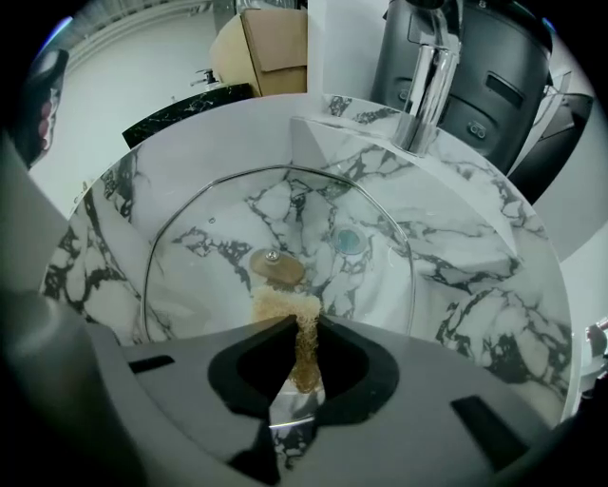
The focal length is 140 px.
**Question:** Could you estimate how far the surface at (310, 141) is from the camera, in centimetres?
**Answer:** around 21 centimetres

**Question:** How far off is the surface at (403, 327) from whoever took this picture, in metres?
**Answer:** around 0.15 metres

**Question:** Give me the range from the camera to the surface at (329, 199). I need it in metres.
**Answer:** around 0.27 metres

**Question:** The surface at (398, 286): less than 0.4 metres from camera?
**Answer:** yes

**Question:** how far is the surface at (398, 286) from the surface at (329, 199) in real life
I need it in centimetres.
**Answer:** around 19 centimetres

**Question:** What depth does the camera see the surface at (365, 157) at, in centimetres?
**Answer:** around 16 centimetres

